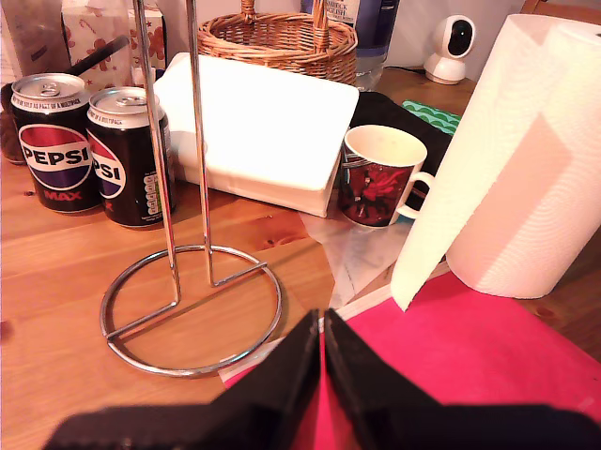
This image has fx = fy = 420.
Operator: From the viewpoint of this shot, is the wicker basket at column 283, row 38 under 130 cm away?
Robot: yes
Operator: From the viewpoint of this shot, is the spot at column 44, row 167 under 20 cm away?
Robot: no
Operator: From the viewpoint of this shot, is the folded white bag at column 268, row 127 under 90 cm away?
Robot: yes
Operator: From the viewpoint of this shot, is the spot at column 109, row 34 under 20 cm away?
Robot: no
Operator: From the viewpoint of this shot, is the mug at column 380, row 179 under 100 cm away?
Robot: yes
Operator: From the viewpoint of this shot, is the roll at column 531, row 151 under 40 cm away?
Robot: yes
